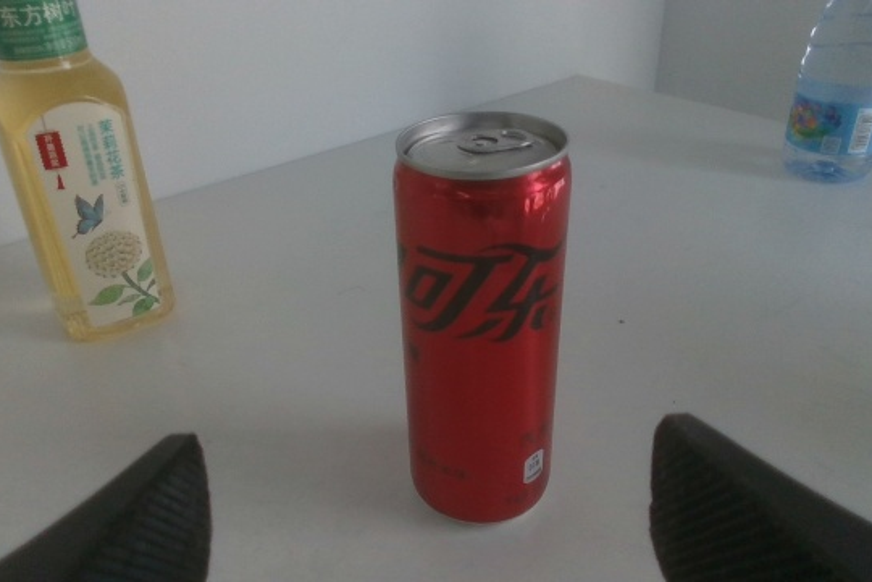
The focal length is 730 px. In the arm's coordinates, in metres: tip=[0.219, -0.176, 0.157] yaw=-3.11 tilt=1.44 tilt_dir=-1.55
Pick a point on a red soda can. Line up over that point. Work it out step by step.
Red soda can: at (483, 167)
Going straight down, the gripper lands: below the image
Gap right in the image ≈ 0.019 m
Gap up in the image ≈ 0.114 m
Image right, in the arm's axes = (cos(yaw), sin(yaw)) = (cos(-3.11), sin(-3.11)) = (-1.000, -0.032)
Image up, in the arm's axes = (-sin(yaw), cos(yaw)) = (0.032, -1.000)
Move = gap right × image right + gap up × image up = 0.019 × (-1.000, -0.032) + 0.114 × (0.032, -1.000) = (-0.015, -0.115) m
Goal = tip + move = (0.219, -0.176) + (-0.015, -0.115) = (0.204, -0.291) m
Length of the move = √((-0.015)² + (-0.115)²) = 0.116 m
Lined up already (within 0.02 m)? 0.116 ≥ 0.02, so no
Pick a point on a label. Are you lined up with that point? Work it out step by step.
Label: at (81, 146)
Going straight down, the gripper lands: below the image
Gap right in the image ≈ -0.158 m
Gap up in the image ≈ 0.254 m
Image right, in the arm's axes = (cos(yaw), sin(yaw)) = (cos(-3.11), sin(-3.11)) = (-1.000, -0.032)
Image up, in the arm's axes = (-sin(yaw), cos(yaw)) = (0.032, -1.000)
Move = gap right × image right + gap up × image up = -0.158 × (-1.000, -0.032) + 0.254 × (0.032, -1.000) = (0.166, -0.249) m
Goal = tip + move = (0.219, -0.176) + (0.166, -0.249) = (0.385, -0.425) m
Length of the move = √(0.166² + (-0.249)²) = 0.299 m
Lined up (within 0.02 m)? 0.299 ≥ 0.02, so no
